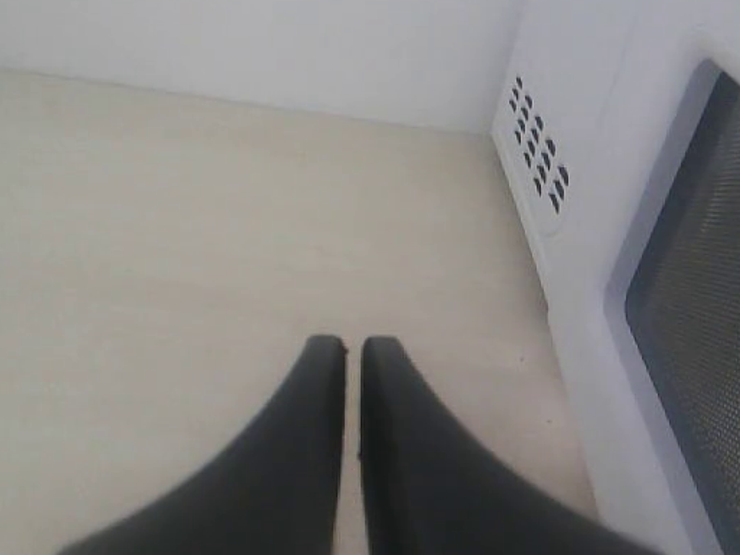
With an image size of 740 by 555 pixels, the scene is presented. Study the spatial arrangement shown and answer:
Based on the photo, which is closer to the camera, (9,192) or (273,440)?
(273,440)

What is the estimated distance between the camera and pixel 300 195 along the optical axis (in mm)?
555

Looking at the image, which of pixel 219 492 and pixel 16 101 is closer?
pixel 219 492

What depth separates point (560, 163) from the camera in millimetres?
445

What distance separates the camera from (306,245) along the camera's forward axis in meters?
0.498

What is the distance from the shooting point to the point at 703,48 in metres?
0.280

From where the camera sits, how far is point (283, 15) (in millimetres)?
608

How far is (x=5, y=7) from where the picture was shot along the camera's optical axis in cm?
62.2

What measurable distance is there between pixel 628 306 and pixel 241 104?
1.449ft

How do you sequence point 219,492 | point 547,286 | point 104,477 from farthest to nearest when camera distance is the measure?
point 547,286, point 104,477, point 219,492

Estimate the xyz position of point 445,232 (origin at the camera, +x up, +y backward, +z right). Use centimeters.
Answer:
(3.4, -53.5, 5.7)

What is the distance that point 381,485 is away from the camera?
83 millimetres

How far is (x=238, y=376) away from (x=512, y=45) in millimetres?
391

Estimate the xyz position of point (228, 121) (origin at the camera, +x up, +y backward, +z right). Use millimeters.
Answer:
(145, -650, -131)

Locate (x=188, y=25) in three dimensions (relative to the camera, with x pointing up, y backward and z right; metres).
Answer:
(0.225, -0.620, -0.162)

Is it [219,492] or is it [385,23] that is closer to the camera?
[219,492]

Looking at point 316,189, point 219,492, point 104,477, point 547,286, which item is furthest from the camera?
point 316,189

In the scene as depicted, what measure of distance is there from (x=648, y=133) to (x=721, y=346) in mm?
105

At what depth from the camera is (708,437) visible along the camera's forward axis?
0.279 meters

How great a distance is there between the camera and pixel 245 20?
61.4 centimetres

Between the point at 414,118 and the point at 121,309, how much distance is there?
0.353 m

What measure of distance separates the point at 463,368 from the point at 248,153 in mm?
292

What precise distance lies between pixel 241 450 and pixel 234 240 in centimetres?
42.2
